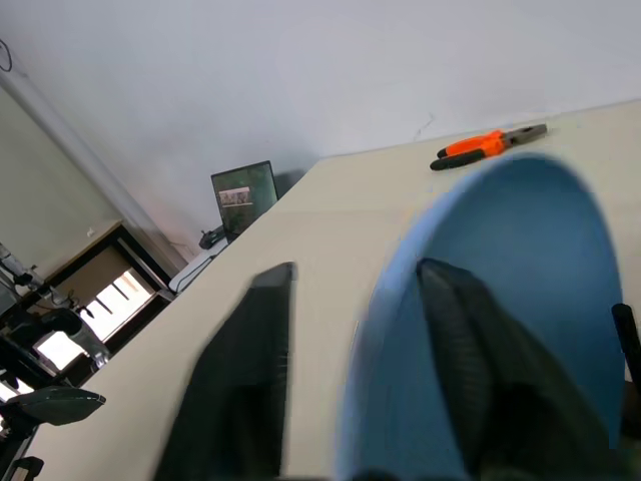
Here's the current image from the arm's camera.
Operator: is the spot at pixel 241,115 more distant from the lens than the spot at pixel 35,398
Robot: yes
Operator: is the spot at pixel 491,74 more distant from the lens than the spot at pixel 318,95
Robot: no
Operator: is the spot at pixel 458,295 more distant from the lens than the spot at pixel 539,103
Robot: no
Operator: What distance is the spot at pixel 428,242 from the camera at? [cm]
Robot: 10.2 centimetres
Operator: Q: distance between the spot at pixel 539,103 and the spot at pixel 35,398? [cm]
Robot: 58.6 centimetres
